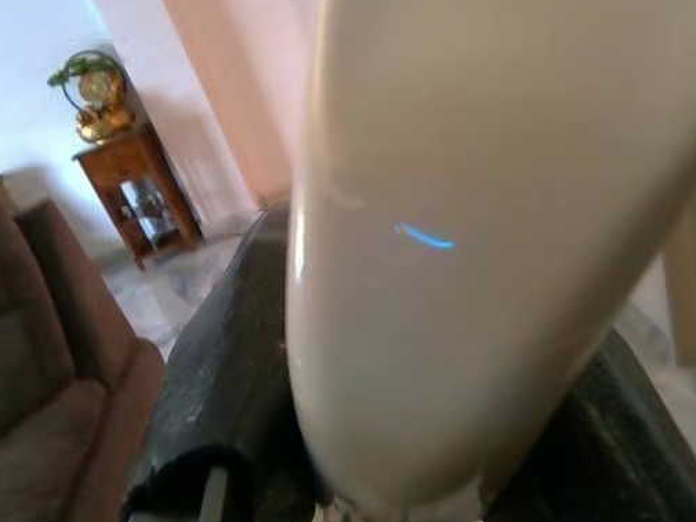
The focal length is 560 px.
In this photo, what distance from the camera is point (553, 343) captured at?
0.206 feet

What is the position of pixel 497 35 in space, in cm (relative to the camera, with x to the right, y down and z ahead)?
(1.4, -2.2, 5.3)

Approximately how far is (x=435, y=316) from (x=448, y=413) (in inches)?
0.49

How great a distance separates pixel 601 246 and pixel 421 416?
27 millimetres

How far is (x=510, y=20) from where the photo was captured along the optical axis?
5.3 cm

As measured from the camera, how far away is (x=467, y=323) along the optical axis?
62 mm

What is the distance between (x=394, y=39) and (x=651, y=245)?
1.35 inches

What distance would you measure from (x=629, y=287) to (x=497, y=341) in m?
0.016

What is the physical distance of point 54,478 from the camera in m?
0.851

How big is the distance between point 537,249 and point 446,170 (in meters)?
0.012

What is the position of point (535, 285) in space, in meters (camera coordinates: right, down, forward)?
(0.019, 0.002, 0.059)

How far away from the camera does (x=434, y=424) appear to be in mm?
67

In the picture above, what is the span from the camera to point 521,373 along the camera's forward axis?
0.064 m

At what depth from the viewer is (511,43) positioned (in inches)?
2.09

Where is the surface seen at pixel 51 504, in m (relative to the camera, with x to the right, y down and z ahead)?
(-0.444, 0.364, 0.831)

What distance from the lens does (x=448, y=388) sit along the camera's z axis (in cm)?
6.5

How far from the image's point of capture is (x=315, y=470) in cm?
7.0
